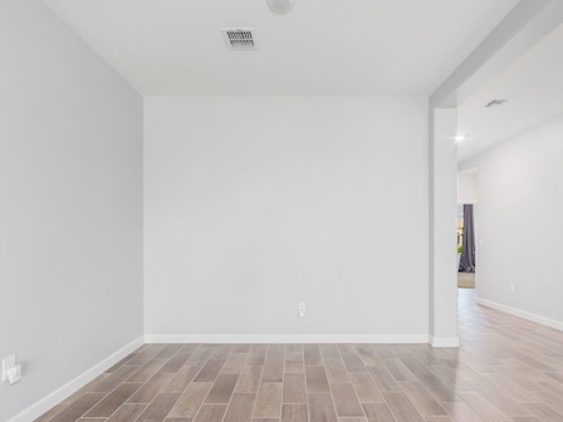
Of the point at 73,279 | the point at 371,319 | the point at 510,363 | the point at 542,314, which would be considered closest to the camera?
the point at 73,279

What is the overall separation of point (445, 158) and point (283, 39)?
6.57 ft

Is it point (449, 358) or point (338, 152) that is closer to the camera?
point (449, 358)

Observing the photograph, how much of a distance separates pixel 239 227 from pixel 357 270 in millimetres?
1306

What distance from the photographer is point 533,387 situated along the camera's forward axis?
2512mm

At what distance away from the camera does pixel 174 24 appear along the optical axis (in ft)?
8.25

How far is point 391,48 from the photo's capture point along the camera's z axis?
2851 millimetres

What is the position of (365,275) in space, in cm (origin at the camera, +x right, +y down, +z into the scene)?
(86, 68, 363)

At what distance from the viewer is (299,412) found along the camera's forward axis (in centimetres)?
207

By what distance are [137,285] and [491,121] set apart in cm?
469

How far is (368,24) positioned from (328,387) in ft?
8.43

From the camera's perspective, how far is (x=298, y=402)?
7.24ft

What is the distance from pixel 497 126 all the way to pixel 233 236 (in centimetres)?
385

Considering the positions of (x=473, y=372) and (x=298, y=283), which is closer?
(x=473, y=372)

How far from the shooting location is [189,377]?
262 cm

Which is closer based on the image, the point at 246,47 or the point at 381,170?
the point at 246,47

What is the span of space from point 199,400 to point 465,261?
9.51 metres

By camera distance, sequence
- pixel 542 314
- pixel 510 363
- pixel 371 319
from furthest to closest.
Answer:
1. pixel 542 314
2. pixel 371 319
3. pixel 510 363

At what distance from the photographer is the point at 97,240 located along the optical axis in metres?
2.72

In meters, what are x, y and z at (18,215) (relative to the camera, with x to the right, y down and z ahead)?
(-1.47, 0.03, 1.90)

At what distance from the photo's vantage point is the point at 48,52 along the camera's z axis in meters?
2.24

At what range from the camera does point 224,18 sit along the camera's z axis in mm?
2453

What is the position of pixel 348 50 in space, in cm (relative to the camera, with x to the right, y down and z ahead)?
(52, -125, 287)
